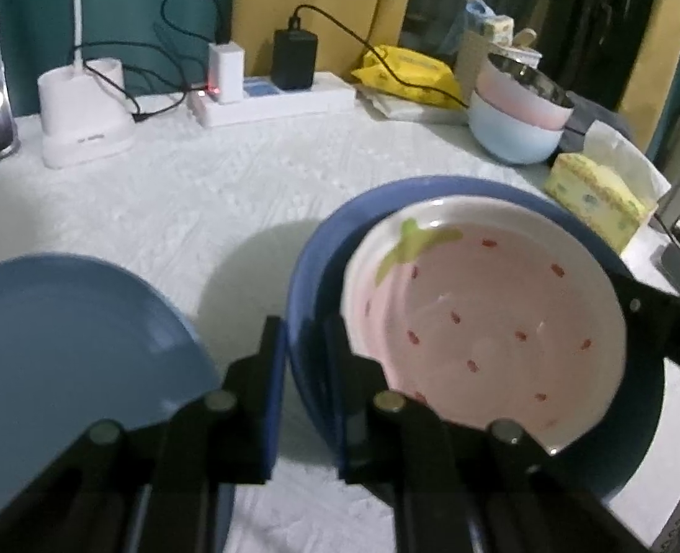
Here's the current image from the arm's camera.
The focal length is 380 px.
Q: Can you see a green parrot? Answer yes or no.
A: No
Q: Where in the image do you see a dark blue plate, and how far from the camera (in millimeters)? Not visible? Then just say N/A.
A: (385, 201), 173 mm
